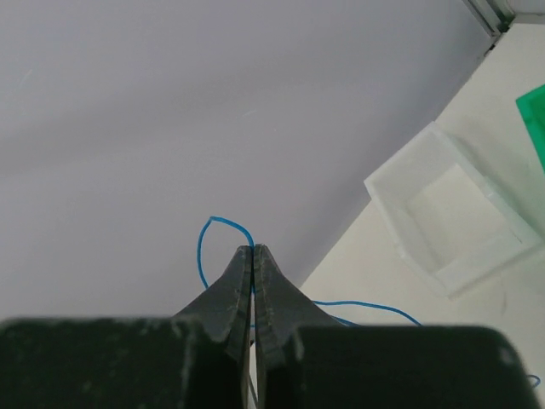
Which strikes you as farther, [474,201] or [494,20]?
[494,20]

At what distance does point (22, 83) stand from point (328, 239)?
531 millimetres

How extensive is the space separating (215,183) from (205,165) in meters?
0.034

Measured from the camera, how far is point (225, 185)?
583 millimetres

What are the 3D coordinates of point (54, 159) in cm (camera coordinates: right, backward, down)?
(-29.6, -48.1, -6.1)

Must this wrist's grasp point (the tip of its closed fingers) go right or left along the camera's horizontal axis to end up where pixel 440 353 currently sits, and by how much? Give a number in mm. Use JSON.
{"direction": "right", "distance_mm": 24}

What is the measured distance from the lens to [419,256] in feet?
1.455

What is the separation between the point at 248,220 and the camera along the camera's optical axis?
0.627 meters

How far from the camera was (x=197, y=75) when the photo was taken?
19.37 inches

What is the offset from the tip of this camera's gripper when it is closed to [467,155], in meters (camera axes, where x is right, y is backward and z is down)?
(0.226, -0.270, -0.073)

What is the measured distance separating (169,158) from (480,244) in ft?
1.361

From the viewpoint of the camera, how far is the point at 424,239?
48.5 centimetres

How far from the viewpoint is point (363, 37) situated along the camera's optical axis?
547 mm

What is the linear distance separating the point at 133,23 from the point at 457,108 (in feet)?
1.496

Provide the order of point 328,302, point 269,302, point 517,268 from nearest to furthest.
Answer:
point 269,302 → point 517,268 → point 328,302

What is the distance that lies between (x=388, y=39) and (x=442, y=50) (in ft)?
0.337

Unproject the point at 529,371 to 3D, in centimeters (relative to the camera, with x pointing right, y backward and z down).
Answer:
(23.8, -34.8, 15.6)

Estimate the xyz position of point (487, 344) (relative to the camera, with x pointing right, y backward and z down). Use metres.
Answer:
(0.019, -0.032, 0.012)

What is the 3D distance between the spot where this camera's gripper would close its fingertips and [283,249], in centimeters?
53.8

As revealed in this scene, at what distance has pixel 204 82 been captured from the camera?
0.500 metres

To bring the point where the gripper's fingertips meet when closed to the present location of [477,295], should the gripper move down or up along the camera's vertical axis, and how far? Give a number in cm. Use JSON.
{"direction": "down", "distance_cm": 8.2}

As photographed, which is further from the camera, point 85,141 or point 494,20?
point 494,20

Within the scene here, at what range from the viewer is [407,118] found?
25.17 inches

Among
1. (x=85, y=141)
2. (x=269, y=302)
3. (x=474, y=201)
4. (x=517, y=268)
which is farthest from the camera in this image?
(x=85, y=141)

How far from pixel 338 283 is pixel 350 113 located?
270 mm

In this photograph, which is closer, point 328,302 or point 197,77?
point 197,77

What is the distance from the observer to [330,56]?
544 mm
